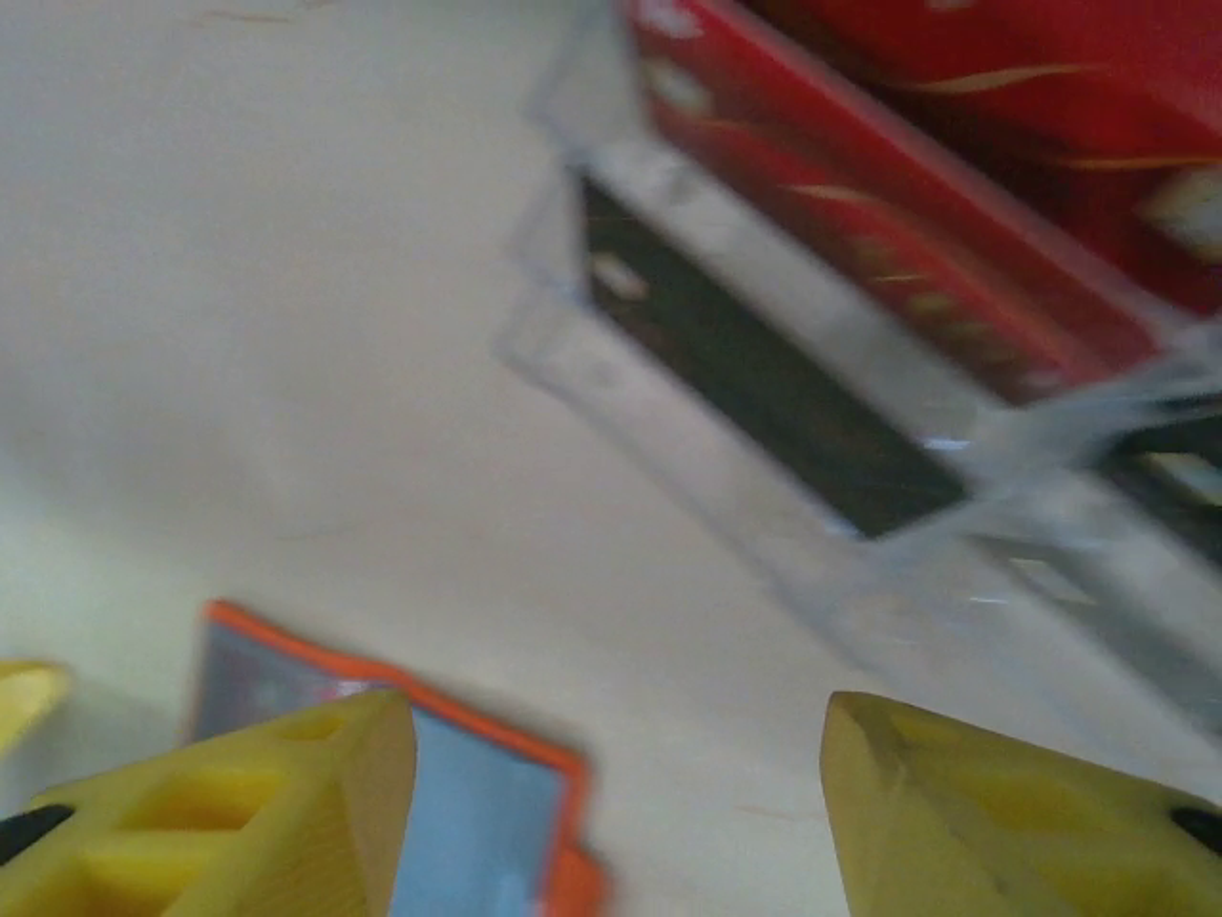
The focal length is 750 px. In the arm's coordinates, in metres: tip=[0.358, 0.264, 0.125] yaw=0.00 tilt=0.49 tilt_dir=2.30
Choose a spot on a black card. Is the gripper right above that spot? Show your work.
Black card: at (697, 325)
Where the gripper would land: (755, 546)
Offset right in the image ≈ -0.004 m
Offset up in the image ≈ 0.053 m
Image right, in the arm's axes = (cos(yaw), sin(yaw)) = (cos(0.00), sin(0.00)) = (1.000, 0.000)
Image up, in the arm's axes = (-sin(yaw), cos(yaw)) = (0.000, 1.000)
Move = offset right · image right + offset up · image up = -0.004 · (1.000, 0.000) + 0.053 · (0.000, 1.000) = (-0.004, 0.053) m
New position = tip + move = (0.358, 0.264) + (-0.004, 0.053) = (0.354, 0.317) m
Distance to move = √((-0.004)² + 0.053²) = 0.053 m
Lined up (within 0.02 m)? 0.053 ≥ 0.02, so no
